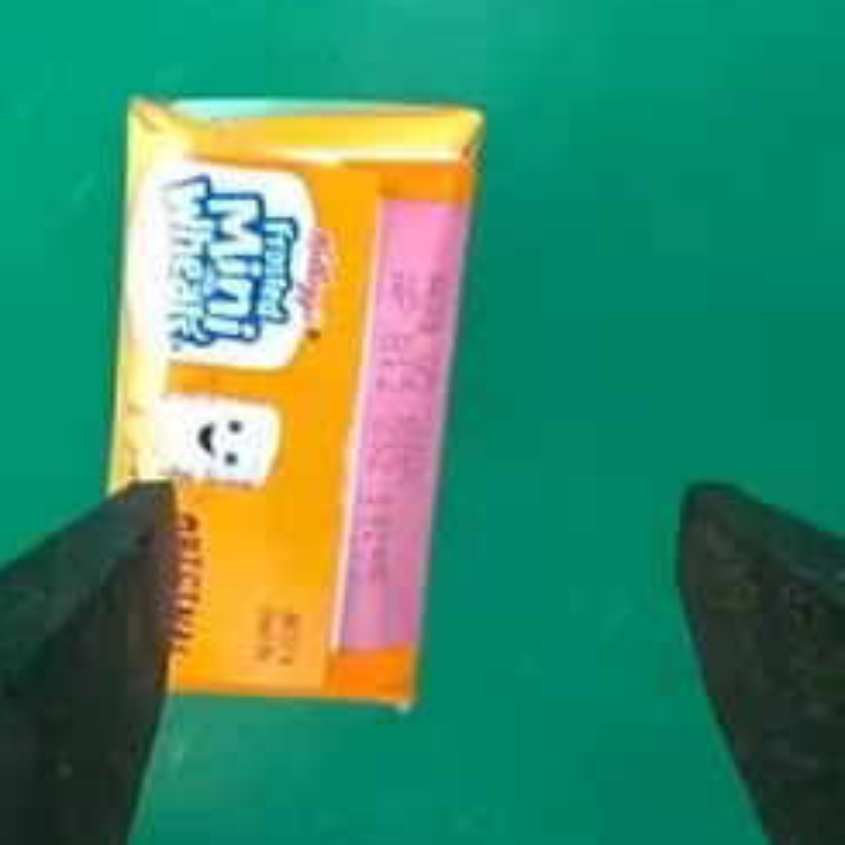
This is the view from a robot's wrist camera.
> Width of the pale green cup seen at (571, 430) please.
not visible
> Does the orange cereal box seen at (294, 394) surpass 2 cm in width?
yep
